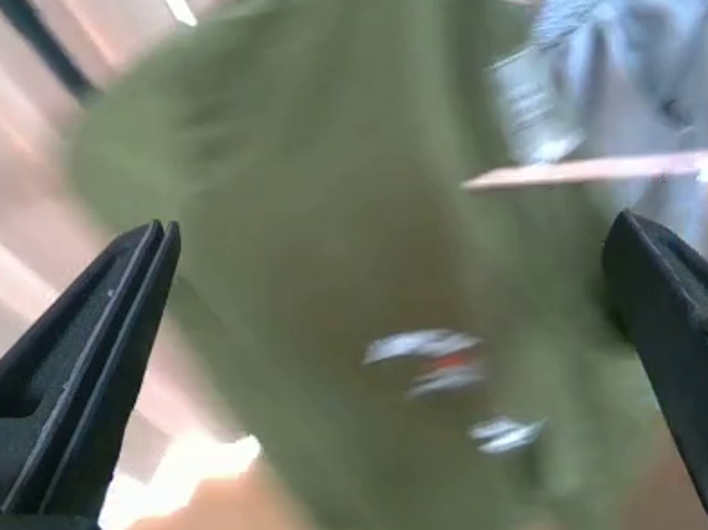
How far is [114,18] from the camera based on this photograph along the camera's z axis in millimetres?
662

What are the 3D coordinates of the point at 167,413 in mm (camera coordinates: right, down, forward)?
(-379, 302, 1190)

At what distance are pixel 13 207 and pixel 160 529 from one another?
0.847 meters

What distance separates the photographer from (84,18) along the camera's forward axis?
25.58 inches

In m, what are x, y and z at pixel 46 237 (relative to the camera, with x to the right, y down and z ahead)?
(-0.434, -0.038, 0.820)

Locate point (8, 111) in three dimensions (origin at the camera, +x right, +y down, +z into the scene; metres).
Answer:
(-0.406, -0.181, 0.679)

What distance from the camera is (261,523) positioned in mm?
1226

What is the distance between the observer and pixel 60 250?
842 mm

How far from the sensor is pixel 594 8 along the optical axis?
0.483 meters

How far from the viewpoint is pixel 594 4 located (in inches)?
18.97

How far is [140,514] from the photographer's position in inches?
52.50

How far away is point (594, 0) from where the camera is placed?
1.576 ft

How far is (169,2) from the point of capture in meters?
0.675
